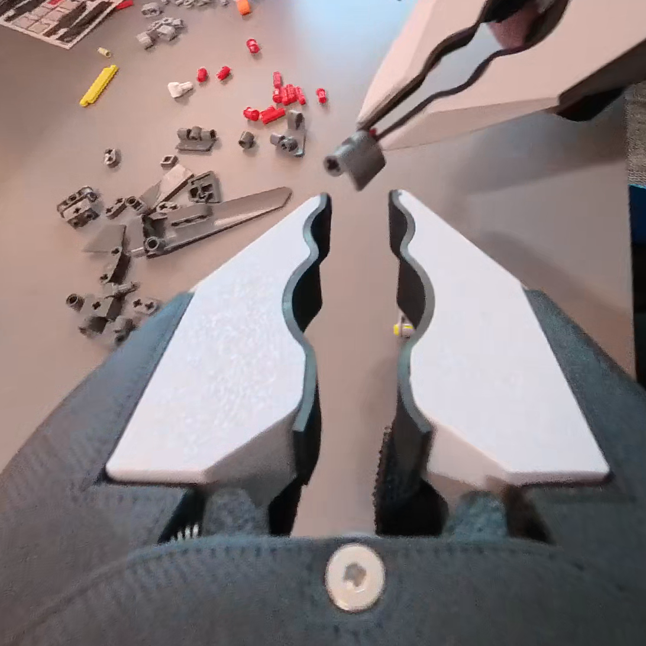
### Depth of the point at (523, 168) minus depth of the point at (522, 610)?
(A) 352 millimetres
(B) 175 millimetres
B

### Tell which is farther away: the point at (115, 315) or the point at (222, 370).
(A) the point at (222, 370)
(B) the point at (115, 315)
B

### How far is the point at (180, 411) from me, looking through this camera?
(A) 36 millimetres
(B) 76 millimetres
B

